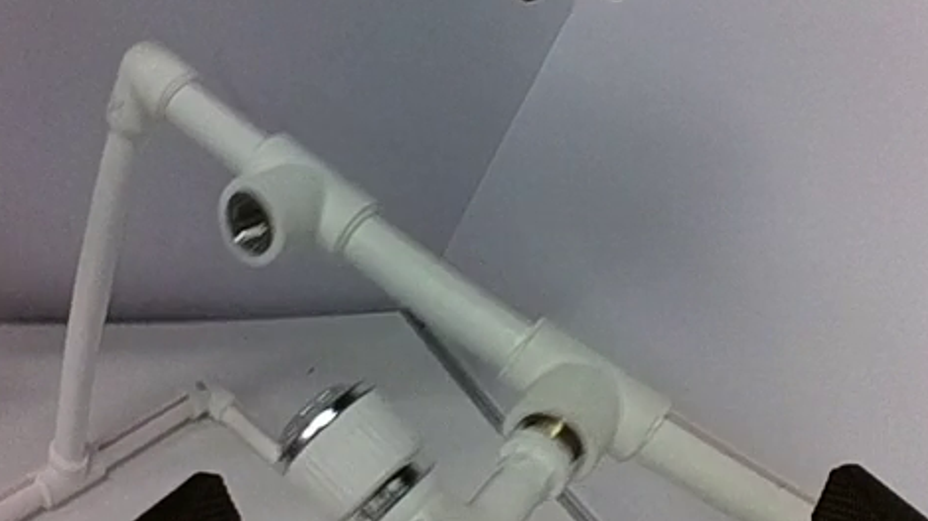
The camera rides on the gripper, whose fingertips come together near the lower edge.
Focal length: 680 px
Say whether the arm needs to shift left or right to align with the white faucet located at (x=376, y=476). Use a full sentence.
To reach the white faucet located at (x=376, y=476), the hand has to go left.
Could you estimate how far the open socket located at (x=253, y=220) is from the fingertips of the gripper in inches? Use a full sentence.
The gap between the jaw tips and the open socket located at (x=253, y=220) is about 8.4 inches.
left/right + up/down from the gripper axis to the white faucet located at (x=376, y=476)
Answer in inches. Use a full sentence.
In the tool frame, pointing the fingers straight at the white faucet located at (x=376, y=476) calls for a shift of 1.7 inches to the left and 2.3 inches down.
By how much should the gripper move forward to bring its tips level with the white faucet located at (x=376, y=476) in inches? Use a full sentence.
Along where the gripper points, the separation between its tips and the white faucet located at (x=376, y=476) is 2.0 inches.
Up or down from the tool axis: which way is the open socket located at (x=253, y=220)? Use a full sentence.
In the gripper's frame, pointing straight at the open socket located at (x=253, y=220) requires the gripper to move down.
